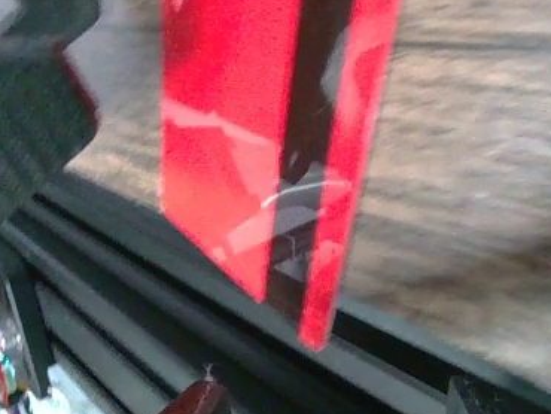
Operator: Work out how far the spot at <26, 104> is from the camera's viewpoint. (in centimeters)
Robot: 8.6 centimeters.
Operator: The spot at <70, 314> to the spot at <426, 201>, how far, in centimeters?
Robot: 18.2 centimeters.
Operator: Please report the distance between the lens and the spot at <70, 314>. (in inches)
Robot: 8.8 inches.
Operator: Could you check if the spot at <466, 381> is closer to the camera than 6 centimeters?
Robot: No.
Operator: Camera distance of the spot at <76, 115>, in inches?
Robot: 3.5 inches.
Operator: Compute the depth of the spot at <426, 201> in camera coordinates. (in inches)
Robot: 3.0 inches.
